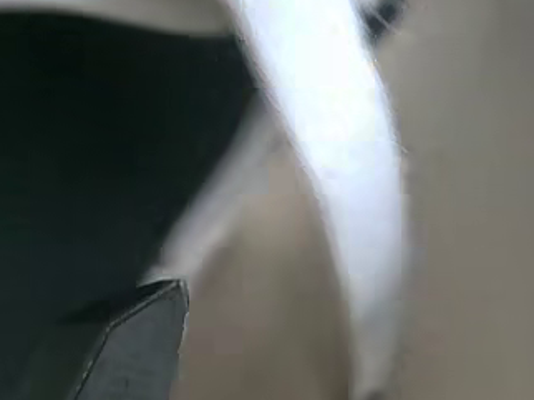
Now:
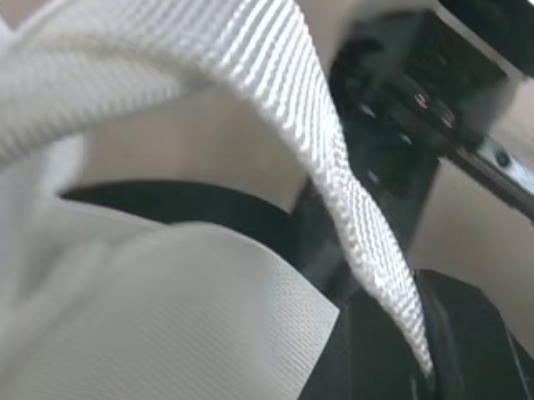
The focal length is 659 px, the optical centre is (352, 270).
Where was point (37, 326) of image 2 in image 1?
out of view
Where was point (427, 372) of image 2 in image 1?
moved
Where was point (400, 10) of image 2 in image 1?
out of view
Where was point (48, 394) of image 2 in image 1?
out of view
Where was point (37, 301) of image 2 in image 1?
out of view
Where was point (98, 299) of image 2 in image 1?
out of view
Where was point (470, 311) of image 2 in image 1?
on the gripper
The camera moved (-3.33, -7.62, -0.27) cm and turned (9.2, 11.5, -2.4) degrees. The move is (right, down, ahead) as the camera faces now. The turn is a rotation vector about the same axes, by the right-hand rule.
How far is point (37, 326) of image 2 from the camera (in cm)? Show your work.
Same point in image 1: out of view, so can't triangulate
Depth ≈ 10.4 cm
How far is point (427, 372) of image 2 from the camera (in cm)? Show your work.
Same point in image 1: it moved, so can't triangulate
Depth ≈ 6.8 cm
